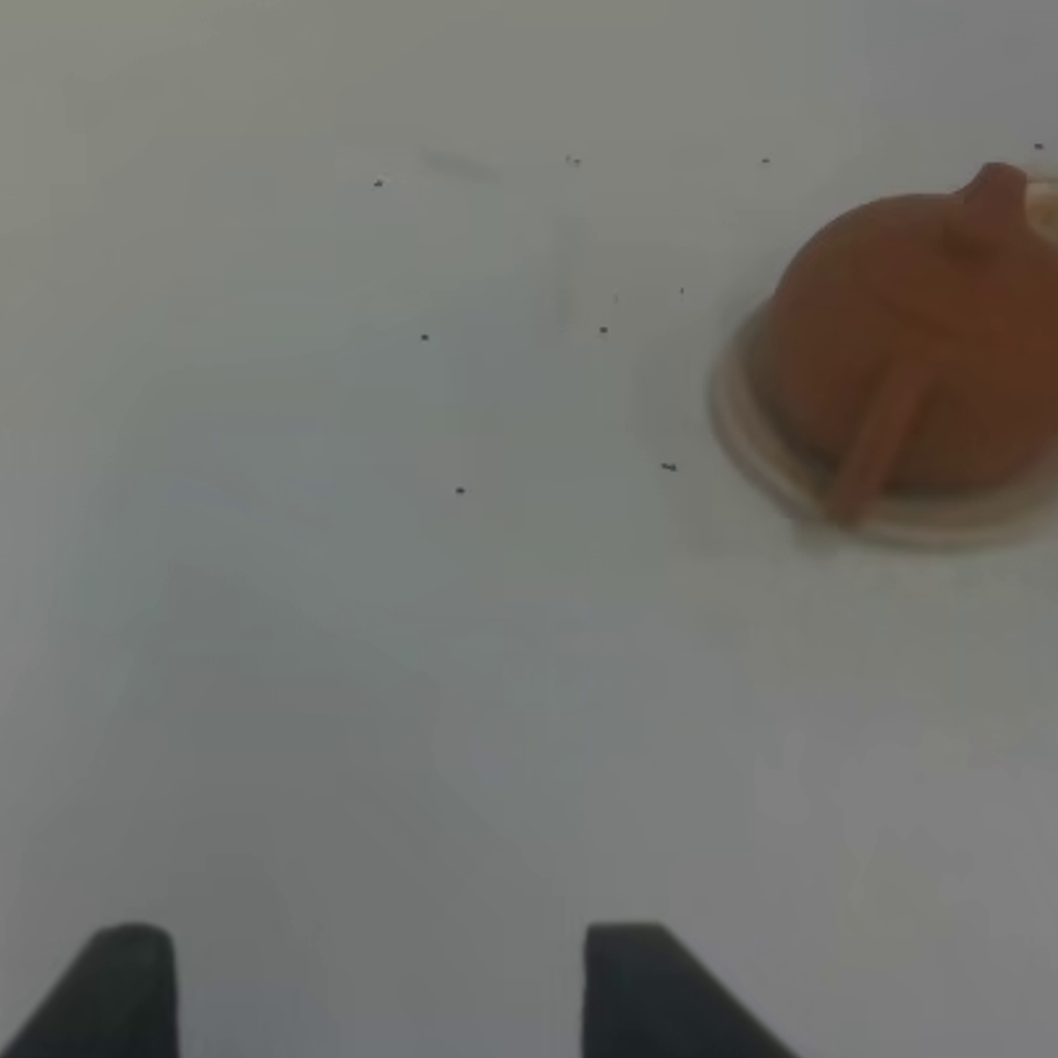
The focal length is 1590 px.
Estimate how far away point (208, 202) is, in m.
0.514
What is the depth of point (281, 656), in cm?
41.0
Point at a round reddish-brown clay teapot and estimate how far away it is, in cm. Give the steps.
Position in the image: (925, 362)
Endpoints: (851, 212), (1000, 482)
Size in pixels = √((1000 - 851)² + (482 - 212)²) = 308 px
Physical size ≈ 8.4 cm
Depth = focal length · physical size / size in pixels = 1590 · 8.4 / 308 = 43.4 cm
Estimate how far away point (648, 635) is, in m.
0.414
